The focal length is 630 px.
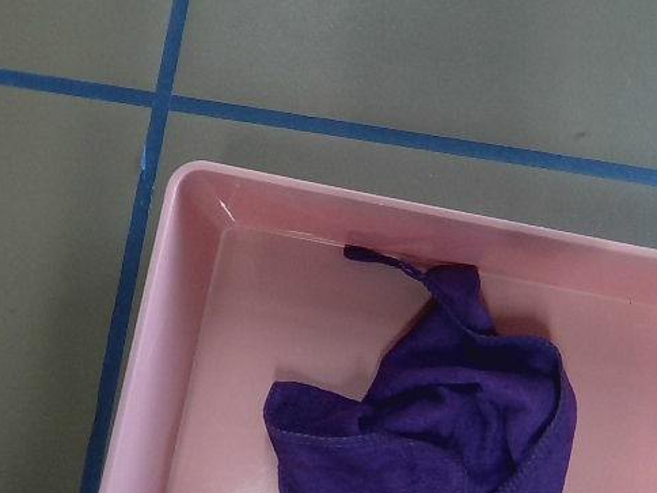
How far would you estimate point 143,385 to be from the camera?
0.28 m

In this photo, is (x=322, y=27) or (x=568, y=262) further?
(x=322, y=27)

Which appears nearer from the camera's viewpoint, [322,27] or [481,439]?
[481,439]

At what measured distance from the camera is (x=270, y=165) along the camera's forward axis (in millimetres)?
385

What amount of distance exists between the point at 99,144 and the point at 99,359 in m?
0.13

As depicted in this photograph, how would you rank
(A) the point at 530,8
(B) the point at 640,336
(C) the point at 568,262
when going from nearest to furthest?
(C) the point at 568,262, (B) the point at 640,336, (A) the point at 530,8

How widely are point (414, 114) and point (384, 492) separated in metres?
0.22

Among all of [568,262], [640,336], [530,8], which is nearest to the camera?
[568,262]

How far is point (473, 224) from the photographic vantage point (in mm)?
284

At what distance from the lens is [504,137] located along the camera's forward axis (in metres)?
0.39

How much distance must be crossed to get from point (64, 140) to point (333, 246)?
0.17m

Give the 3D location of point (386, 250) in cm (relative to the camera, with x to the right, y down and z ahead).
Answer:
(3.4, 0.2, 36.8)

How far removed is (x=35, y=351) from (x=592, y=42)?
15.39 inches

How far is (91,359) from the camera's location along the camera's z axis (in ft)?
1.21

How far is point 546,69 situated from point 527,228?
16.5 cm

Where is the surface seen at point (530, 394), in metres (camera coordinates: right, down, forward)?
(0.110, 0.081, 0.339)

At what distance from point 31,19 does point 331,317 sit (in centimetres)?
26.1

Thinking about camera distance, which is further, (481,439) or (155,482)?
(481,439)

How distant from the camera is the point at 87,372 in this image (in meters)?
0.37

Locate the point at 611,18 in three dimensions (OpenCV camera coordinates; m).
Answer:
(0.182, -0.146, 0.404)

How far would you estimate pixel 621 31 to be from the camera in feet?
1.32

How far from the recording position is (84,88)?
1.273 ft

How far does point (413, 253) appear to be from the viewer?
362mm
